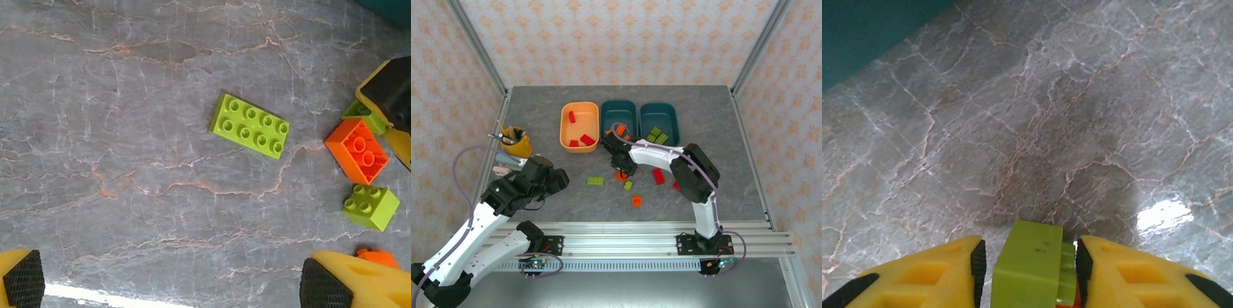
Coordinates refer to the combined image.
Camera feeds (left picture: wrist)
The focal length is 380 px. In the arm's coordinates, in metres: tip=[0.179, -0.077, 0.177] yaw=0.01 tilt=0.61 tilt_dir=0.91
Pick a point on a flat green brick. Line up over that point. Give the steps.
Flat green brick: pixel (250, 125)
Spot straight below the gripper: (72, 185)
Error right in the picture ≈ 0.134 m
Error up in the picture ≈ 0.039 m
Picture right, in the arm's axes = (cos(yaw), sin(yaw)) = (cos(0.01), sin(0.01)) = (1.000, 0.010)
Picture up, in the arm's axes = (-sin(yaw), cos(yaw)) = (-0.010, 1.000)
Move = error right × picture right + error up × picture up = 0.134 × (1.000, 0.010) + 0.039 × (-0.010, 1.000) = (0.134, 0.040) m
Goal = tip + move = (0.179, -0.077) + (0.134, 0.040) = (0.313, -0.037) m
Length of the move = √(0.134² + 0.040²) = 0.140 m
Lined up before the move (within 0.02 m)? 0.140 ≥ 0.02, so no
